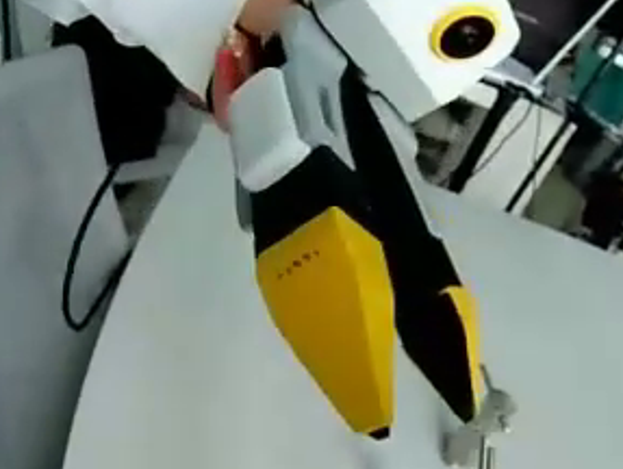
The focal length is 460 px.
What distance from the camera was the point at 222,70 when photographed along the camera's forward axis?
0.624 ft

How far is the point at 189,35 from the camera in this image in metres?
0.204

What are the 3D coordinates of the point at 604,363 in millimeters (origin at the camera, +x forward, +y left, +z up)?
(408, -312, -135)

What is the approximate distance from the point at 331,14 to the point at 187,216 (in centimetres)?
29.7

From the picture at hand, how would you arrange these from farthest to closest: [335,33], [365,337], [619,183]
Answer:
1. [619,183]
2. [335,33]
3. [365,337]

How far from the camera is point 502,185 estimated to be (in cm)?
211.4

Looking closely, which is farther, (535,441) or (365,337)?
(535,441)

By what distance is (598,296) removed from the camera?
536 mm

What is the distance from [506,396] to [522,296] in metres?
0.260

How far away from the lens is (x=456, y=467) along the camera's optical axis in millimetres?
264

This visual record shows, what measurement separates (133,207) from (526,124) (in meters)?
1.813

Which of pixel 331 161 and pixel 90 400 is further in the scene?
pixel 90 400

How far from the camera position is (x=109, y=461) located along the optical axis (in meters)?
0.215

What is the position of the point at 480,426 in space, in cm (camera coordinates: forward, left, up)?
(24.4, -9.8, -11.5)

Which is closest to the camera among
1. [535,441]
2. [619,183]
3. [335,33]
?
[335,33]

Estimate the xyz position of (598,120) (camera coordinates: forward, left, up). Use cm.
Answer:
(156.8, -110.5, 51.5)

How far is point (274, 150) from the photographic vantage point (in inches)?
4.60

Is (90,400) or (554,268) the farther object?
(554,268)

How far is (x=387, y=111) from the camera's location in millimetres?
189

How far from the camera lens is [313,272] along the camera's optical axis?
0.103 m

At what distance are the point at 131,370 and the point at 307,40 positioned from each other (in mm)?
220

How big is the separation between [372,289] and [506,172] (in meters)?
2.198

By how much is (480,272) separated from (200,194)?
12.24 inches
